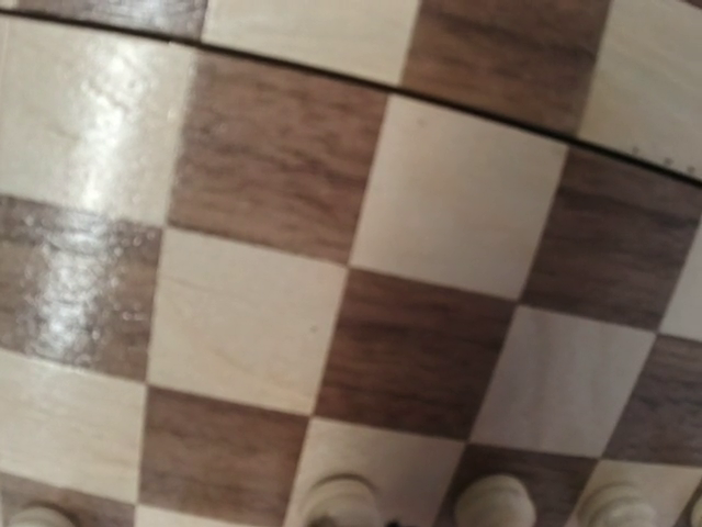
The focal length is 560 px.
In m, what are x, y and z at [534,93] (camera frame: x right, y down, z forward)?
(0.030, -0.027, 0.085)

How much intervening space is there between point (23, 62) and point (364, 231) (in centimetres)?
6.2

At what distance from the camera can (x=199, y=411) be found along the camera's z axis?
0.325 ft

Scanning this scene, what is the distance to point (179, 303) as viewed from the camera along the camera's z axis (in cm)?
9.2

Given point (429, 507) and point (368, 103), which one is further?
point (429, 507)

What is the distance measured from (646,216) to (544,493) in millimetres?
61

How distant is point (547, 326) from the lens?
3.83 inches

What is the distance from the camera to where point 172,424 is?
10.0 cm

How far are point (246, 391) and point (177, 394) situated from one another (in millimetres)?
13

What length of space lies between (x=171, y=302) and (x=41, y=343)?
27mm

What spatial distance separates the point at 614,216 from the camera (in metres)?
0.092

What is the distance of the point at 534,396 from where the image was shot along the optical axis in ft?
0.334

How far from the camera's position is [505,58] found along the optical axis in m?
0.083

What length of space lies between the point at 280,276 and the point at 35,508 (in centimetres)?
7.6

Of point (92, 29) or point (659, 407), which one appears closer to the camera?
point (92, 29)

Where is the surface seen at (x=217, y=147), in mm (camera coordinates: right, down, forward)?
(-20, -18, 85)

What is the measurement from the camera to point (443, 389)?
10.0 centimetres

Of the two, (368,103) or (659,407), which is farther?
(659,407)

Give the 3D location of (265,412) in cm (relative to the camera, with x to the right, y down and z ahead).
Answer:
(-1.5, 2.7, 10.0)

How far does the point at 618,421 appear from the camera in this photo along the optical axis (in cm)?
10.5

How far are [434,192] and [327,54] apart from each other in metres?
0.027
